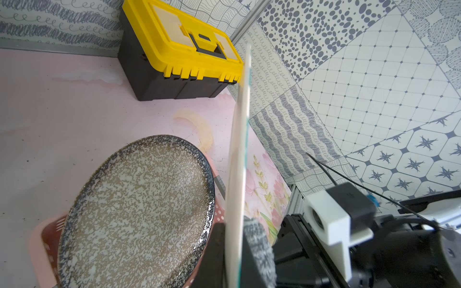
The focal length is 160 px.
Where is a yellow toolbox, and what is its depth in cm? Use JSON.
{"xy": [180, 59], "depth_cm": 35.9}
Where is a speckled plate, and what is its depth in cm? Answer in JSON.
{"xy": [138, 224], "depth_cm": 25.8}
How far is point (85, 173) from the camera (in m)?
0.293
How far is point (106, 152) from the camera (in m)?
0.329
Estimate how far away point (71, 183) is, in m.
0.275
